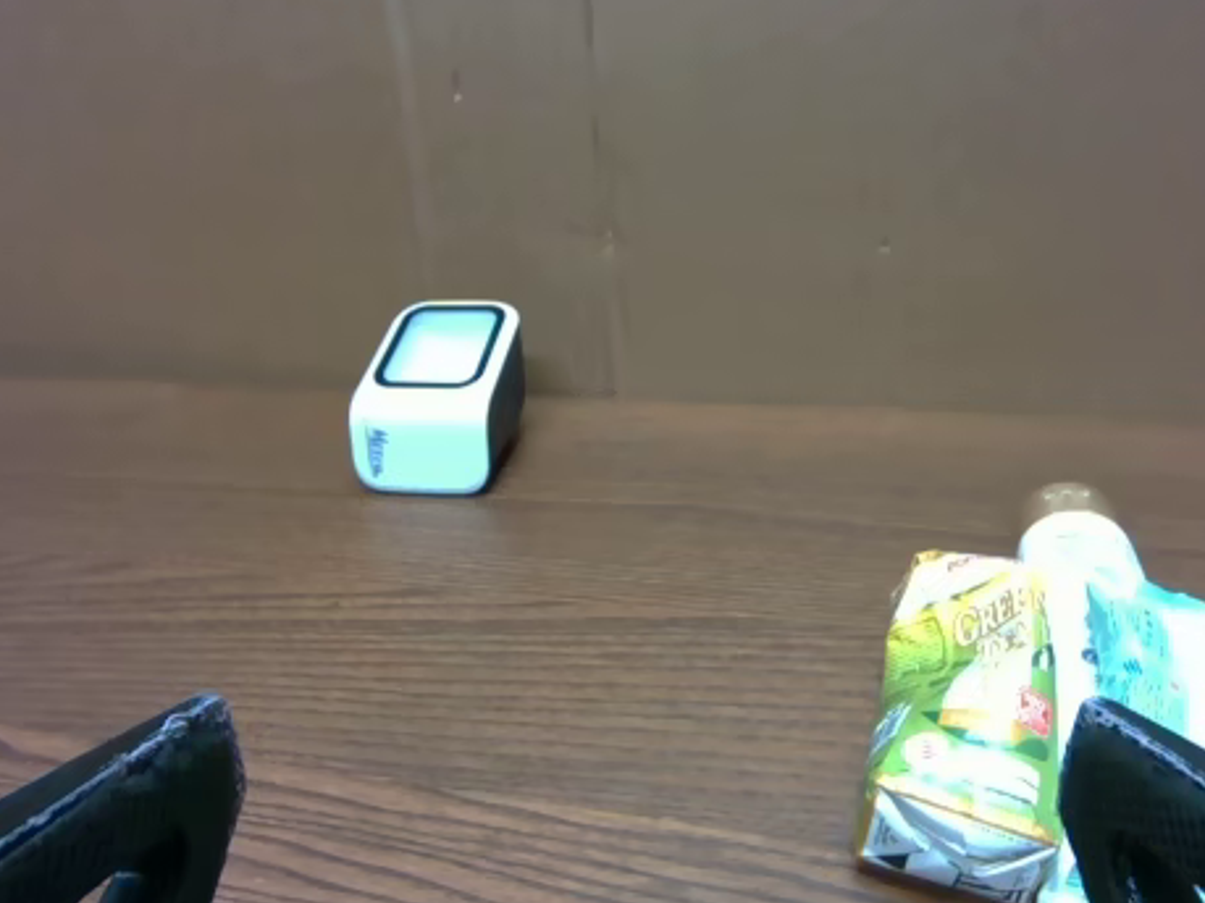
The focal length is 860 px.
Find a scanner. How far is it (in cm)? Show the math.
Position in the image: (439, 395)
Opposite edges: (353, 397), (523, 397)
Size in the image = 523 - 353 = 170 px
Real size ≈ 10.9 cm
Depth = focal length * real size / size in the image = 860 * 10.9 / 170 = 55.1 cm
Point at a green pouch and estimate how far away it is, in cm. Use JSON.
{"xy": [980, 720], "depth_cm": 27.2}
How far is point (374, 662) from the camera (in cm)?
39.0
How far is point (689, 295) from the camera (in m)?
0.61
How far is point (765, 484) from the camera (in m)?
0.52
